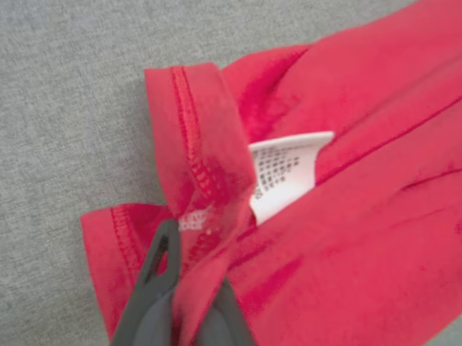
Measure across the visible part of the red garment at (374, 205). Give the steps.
Physical size ≈ 15.1 cm
Endpoints: (316, 42), (423, 343)
Size in the image = √((423 - 316)² + (343 - 42)²) = 319 px
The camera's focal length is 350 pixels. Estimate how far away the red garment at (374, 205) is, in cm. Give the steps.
Depth = focal length × physical size / size in the image = 350 × 15.1 / 319 = 16.6 cm
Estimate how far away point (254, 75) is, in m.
0.149
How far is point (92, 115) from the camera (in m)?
0.144
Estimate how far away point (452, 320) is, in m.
0.168
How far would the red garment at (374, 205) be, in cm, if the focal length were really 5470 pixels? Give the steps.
Depth = focal length × physical size / size in the image = 5470 × 15.1 / 319 = 258.9 cm
